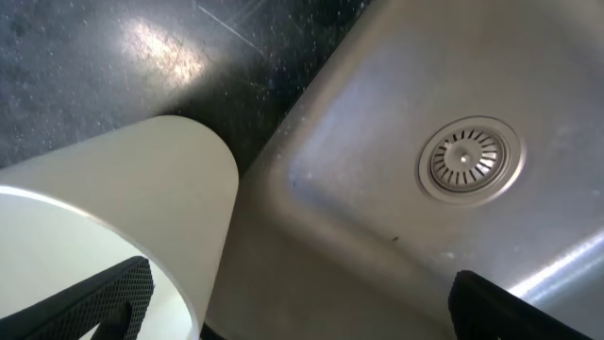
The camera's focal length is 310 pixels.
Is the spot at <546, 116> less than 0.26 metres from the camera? yes
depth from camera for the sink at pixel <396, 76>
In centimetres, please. 13.3 centimetres
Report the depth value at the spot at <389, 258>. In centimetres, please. 17.8 centimetres
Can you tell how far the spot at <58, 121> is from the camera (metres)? 0.150 metres
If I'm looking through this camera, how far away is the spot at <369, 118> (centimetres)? 14.2 centimetres
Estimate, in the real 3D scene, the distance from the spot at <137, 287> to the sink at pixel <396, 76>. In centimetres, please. 12.5 centimetres
